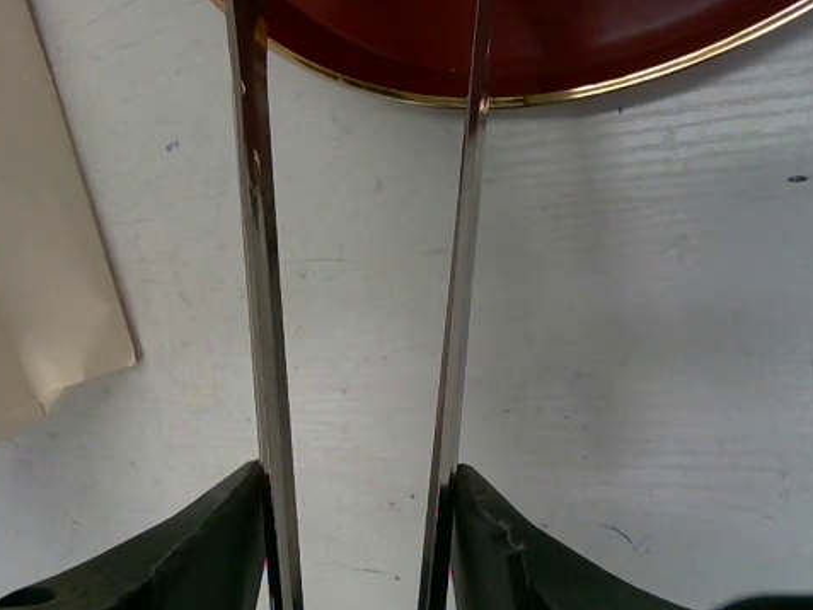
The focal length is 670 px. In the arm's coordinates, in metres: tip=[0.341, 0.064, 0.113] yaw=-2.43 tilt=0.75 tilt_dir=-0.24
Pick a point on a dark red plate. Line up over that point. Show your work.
Dark red plate: pixel (389, 40)
Going straight down, the gripper lands at: (504, 377)
Error right in the picture ≈ -0.041 m
Error up in the picture ≈ 0.108 m
Picture right, in the arm's axes = (cos(yaw), sin(yaw)) = (cos(-2.43), sin(-2.43)) = (-0.757, -0.653)
Picture up, in the arm's axes = (-sin(yaw), cos(yaw)) = (0.653, -0.757)
Move = error right * picture right + error up * picture up = -0.041 * (-0.757, -0.653) + 0.108 * (0.653, -0.757) = (0.102, -0.055) m
Target = tip + move = (0.341, 0.064) + (0.102, -0.055) = (0.443, 0.009) m
Distance to move = sqrt(0.102^2 + (-0.055)^2) = 0.116 m
Lined up already (within 0.02 m)? 0.116 >= 0.02, so no
